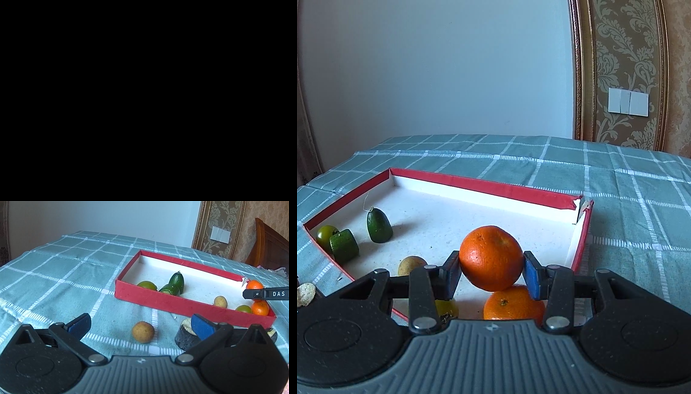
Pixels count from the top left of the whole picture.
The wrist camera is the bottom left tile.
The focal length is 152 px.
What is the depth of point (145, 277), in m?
0.324
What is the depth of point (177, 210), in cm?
83.8
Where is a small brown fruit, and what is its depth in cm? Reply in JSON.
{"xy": [143, 331], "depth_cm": 16.3}
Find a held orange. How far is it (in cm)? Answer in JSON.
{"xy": [254, 284], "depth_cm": 23.6}
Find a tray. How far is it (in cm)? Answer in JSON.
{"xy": [186, 305], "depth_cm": 21.8}
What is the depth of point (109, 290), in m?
0.264
